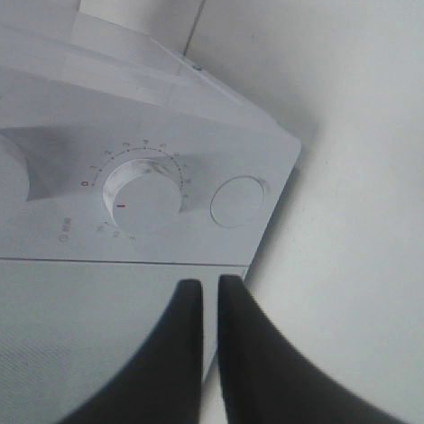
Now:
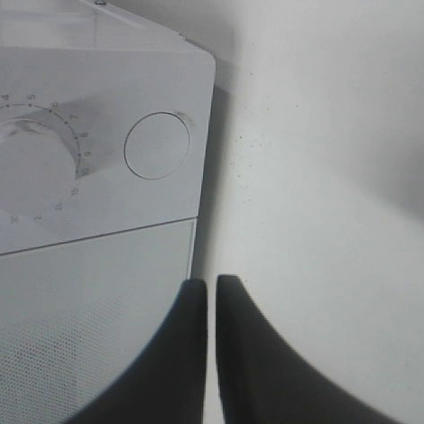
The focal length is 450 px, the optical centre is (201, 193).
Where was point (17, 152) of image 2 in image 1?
[146, 186]
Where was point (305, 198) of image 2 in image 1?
[356, 274]
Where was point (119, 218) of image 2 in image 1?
[190, 253]
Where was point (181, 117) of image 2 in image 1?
[262, 184]
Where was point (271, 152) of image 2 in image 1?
[331, 229]
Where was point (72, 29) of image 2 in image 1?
[190, 94]
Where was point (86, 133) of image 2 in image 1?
[189, 180]
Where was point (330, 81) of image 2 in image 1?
[397, 188]
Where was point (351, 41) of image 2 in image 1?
[421, 162]
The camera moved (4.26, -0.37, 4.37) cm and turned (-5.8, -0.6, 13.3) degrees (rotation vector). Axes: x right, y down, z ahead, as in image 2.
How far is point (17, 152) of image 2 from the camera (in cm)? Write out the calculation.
Same point in image 1: (146, 186)
Lens distortion: small
With the camera's turn undone = (146, 186) rotated by (5.8, 0.6, -13.3) degrees = (145, 153)
Shift in x = 145 − 17 = 128 px
Pixels from centre = 145 − 201 = -56 px
Depth = (focal length × move right − pixels from centre × move ahead) ÷ shift = (450 × 4.26 − (-56) × 4.37) ÷ 128 = (1917 − (-244.72)) ÷ 128 = 2161.72 ÷ 128 = 16.9 cm
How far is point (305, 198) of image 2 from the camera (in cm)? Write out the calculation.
Same point in image 1: (356, 274)
Lens distortion: small
With the camera's turn undone = (356, 274) rotated by (5.8, 0.6, -13.3) degrees = (369, 190)
Shift in x = 369 − 305 = 64 px
Pixels from centre = 369 − 201 = 168 px
Depth = (focal length × move right − pixels from centre × move ahead) ÷ shift = (450 × 4.26 − 168 × 4.37) ÷ 64 = (1917 − 734.16) ÷ 64 = 1182.84 ÷ 64 = 18.5 cm
